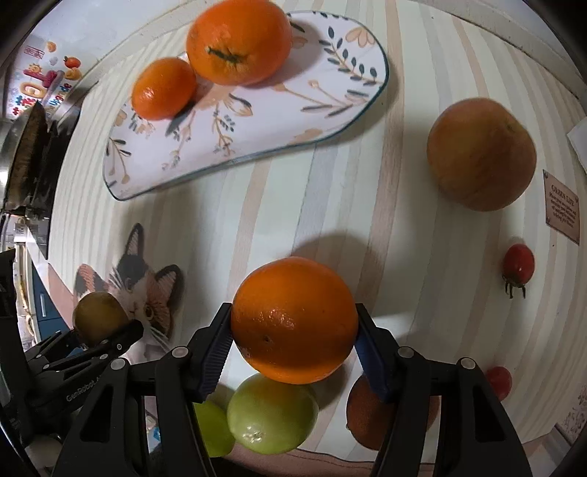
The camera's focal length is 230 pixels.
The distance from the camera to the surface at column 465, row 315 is 11.1cm.
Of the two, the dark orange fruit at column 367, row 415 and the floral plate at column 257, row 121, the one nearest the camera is the dark orange fruit.
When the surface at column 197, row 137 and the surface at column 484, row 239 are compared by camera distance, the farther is the surface at column 197, row 137.
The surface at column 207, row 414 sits 13.0cm from the camera.
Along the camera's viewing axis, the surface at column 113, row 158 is 17.1cm out.
